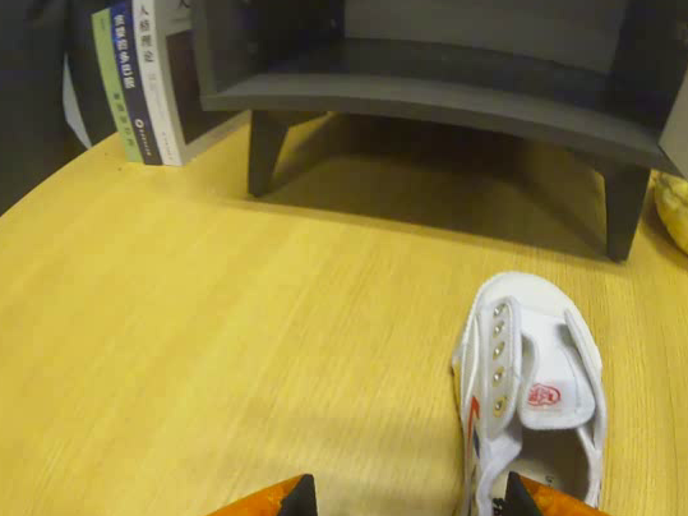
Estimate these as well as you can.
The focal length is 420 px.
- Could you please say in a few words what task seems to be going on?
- Possibly picking up or placing a white shoe
- Seen from the camera, which is farther off, the shoe cabinet at pixel column 449, row 12 or the wooden table at pixel column 169, row 331? Answer in a sentence.
- Between the wooden table at pixel column 169, row 331 and the shoe cabinet at pixel column 449, row 12, the one that lies farther from the camera is the shoe cabinet.
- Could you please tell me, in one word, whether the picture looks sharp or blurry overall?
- Blurry
- Quick check: how far is the shoe cabinet at pixel column 449, row 12 from the point at column 437, row 437, in centimeters? Answer in a sentence.
- Taking depth into account, the shoe cabinet at pixel column 449, row 12 and the point at column 437, row 437 are 52.1 cm apart.
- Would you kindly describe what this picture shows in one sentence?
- A white shoe sits on a wooden table in front of a dark shelf on legs, with some books standing at the upper left and orange-and-black gripper tips at the bottom edge.
